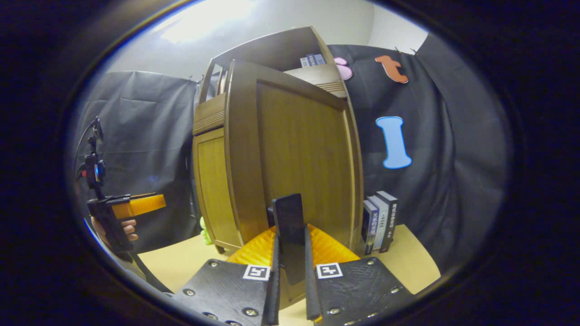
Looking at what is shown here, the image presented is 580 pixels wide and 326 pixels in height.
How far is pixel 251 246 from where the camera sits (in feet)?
0.320

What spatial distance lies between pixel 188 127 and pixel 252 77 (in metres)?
0.931

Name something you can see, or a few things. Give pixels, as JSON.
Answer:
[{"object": "table", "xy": [181, 266]}]

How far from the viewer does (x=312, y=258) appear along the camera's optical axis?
3.13 inches

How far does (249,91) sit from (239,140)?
0.072 m

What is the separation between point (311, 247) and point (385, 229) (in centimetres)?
53.3

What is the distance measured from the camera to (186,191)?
714mm

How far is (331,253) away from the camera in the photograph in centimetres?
8.5

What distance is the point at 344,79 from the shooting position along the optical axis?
0.665 meters

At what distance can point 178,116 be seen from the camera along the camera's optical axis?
2.307 ft

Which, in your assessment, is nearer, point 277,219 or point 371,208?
point 277,219

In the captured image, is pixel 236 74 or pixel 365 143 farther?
pixel 365 143

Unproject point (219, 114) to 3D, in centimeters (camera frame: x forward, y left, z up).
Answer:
(41.4, 23.5, 19.7)

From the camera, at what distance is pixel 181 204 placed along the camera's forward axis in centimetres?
66.6

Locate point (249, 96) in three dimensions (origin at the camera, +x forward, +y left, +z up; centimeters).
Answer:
(14.9, 4.9, 9.5)

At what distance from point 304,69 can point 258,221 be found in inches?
17.45

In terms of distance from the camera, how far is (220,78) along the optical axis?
0.602m

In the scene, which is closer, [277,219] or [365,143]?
[277,219]
